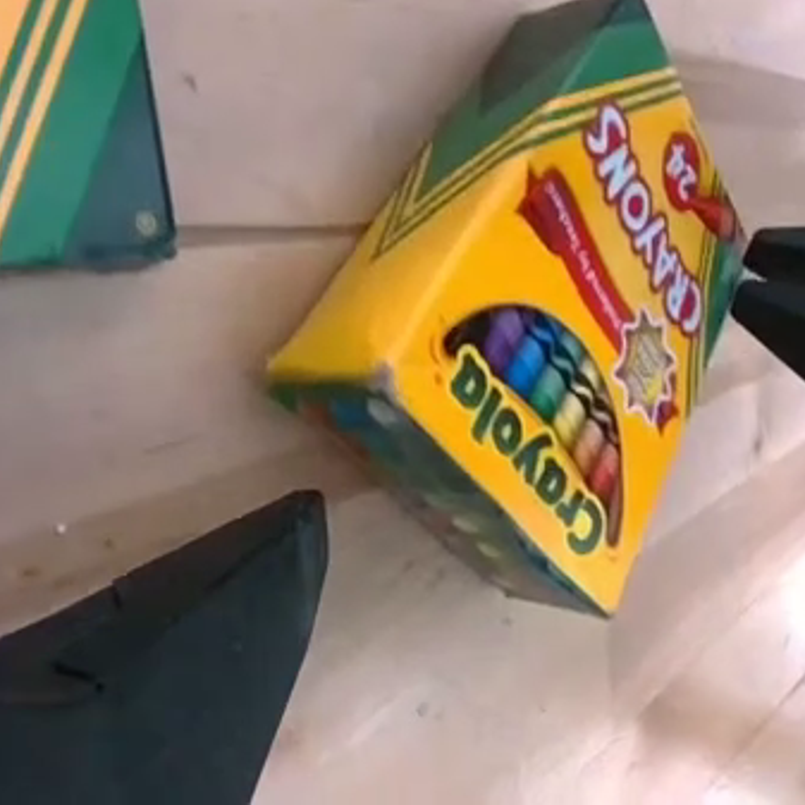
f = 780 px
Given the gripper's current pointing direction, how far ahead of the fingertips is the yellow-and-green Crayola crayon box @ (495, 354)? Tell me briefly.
Roughly 0.016 m.
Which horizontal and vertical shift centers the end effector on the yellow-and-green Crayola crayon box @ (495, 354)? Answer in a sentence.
Translate 0.013 m to the left and 0.019 m up.
